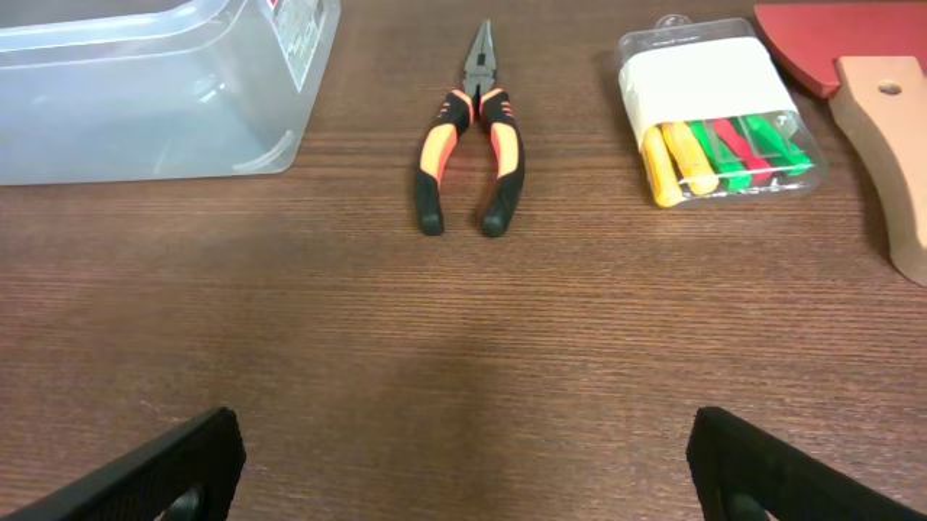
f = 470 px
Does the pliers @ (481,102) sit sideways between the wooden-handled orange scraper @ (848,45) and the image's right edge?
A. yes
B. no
B.
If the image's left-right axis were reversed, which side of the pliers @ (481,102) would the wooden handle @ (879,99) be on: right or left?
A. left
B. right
A.
